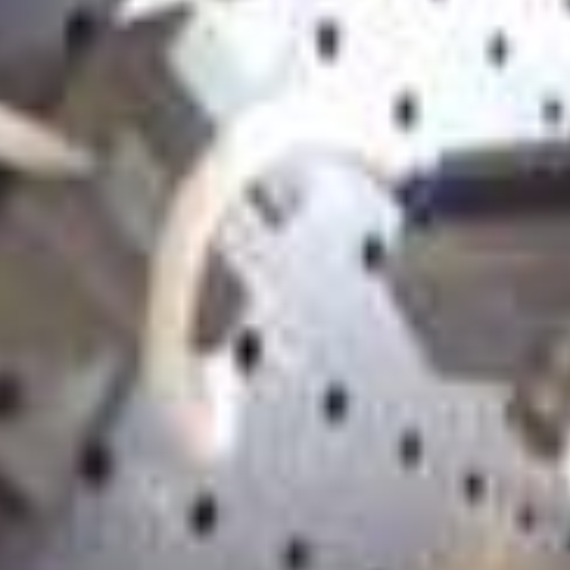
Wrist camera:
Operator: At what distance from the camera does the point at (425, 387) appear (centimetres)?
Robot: 22
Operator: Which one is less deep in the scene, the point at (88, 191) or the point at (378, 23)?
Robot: point at (88, 191)
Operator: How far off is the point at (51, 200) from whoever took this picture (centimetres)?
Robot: 14
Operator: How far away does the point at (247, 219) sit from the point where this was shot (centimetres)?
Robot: 19
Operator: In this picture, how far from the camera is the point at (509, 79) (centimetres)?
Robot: 23
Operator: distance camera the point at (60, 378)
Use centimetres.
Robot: 16
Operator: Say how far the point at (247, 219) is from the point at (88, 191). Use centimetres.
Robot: 6
